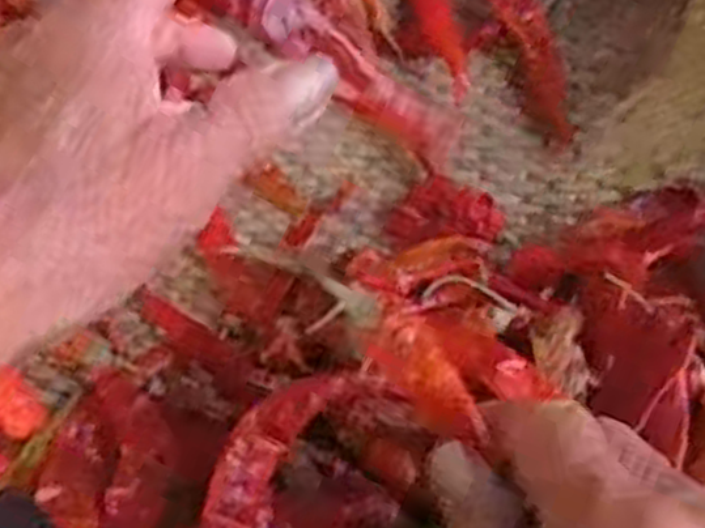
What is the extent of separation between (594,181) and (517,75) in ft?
0.24

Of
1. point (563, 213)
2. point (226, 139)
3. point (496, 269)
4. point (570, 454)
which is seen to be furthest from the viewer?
point (563, 213)

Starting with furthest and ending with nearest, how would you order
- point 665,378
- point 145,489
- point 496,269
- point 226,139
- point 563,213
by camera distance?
point 563,213
point 496,269
point 145,489
point 665,378
point 226,139

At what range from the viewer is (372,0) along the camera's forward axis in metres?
0.50

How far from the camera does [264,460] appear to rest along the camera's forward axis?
317 mm

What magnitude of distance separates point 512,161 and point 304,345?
15.1 centimetres

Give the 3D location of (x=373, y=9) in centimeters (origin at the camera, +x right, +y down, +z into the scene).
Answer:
(1.0, -12.4, 50.0)

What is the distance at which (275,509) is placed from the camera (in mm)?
328

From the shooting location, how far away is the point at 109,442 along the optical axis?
359mm

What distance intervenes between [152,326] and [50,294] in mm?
183

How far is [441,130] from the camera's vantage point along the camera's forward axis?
18.27 inches

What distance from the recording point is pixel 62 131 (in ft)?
0.74

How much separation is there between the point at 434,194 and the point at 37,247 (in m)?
0.22

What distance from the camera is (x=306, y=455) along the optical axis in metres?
0.34

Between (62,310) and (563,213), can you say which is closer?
(62,310)

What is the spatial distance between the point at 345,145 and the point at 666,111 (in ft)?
0.46

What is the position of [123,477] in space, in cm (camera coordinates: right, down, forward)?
(-7.5, 7.0, 34.7)

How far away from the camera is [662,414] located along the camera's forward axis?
12.01 inches

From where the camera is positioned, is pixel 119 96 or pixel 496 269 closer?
pixel 119 96

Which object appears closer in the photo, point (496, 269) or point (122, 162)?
point (122, 162)

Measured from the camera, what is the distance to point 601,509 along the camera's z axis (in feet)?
0.67

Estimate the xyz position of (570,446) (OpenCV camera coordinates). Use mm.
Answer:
(46, 39, 218)
